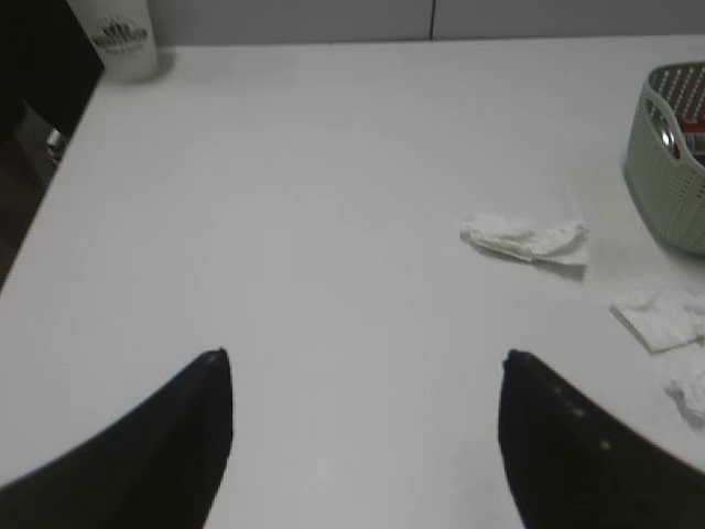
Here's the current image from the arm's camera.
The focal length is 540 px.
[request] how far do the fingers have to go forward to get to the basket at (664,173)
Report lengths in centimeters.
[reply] about 32.1 cm
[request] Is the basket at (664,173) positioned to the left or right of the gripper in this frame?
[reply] right
